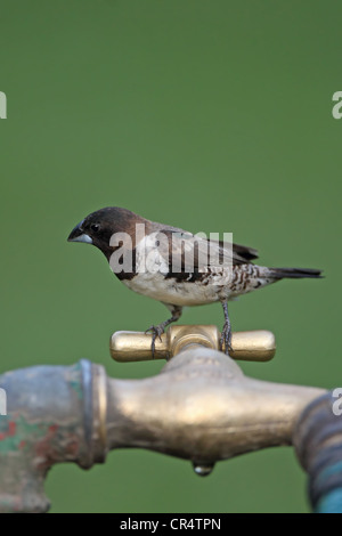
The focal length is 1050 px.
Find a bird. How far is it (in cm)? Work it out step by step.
Position in the image: (177, 264)
Edges: (72, 232), (318, 277)
Apparent size = sqrt((318 - 72)^2 + (277 - 232)^2) = 250 px
Actual size ≈ 9.2 cm
Distance = focal length * actual size / apparent size = 1050 * 9.2 / 250 = 38.6 cm
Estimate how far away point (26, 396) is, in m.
0.250
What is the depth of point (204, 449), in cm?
25.5
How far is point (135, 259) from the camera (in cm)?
38.0
